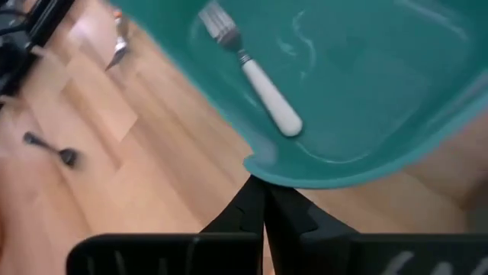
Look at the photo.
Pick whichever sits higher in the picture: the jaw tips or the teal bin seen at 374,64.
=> The teal bin seen at 374,64.
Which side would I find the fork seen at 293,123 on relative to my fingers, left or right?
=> Right.
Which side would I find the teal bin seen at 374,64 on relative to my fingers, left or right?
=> Right.
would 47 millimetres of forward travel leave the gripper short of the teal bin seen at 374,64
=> Yes.
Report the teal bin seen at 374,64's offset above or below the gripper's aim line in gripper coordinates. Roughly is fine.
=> 0.04 metres up.
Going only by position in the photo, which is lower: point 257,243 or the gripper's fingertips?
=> Point 257,243.
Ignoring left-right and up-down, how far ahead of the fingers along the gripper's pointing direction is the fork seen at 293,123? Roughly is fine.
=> 0.08 metres.
